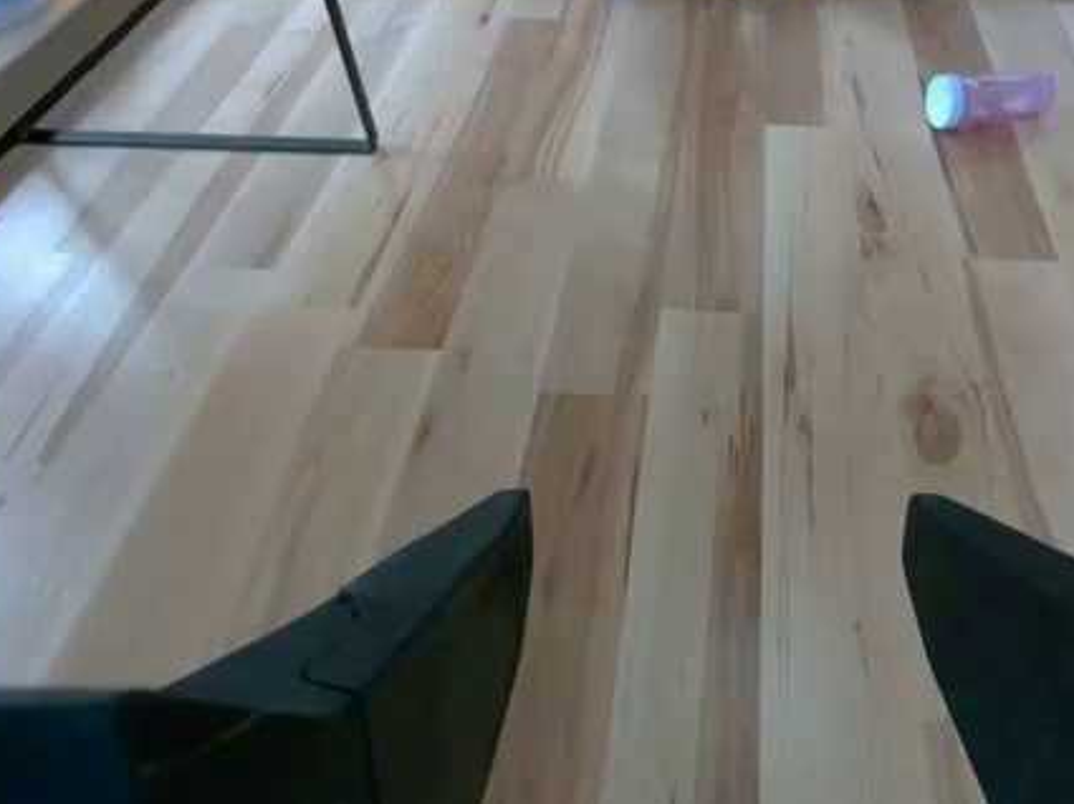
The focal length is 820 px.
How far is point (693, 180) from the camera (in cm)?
40.8
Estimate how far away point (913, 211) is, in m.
0.39
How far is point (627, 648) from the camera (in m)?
0.26
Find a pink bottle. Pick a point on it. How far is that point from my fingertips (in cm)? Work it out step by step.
Where the fingertips would meet: pixel (735, 534), depth ≈ 11.0 cm
Pink bottle: pixel (966, 97), depth ≈ 41.8 cm
Ahead = object depth − fingertip depth = 41.8 − 11.0 = 30.8 cm
Right of the fingertips ≈ 14.7 cm
Down from the fingertips ≈ -17.0 cm
Distance = √(ahead² + right² + down²) = √(30.8² + 14.7² + (-17.0)²) = 38.1 cm
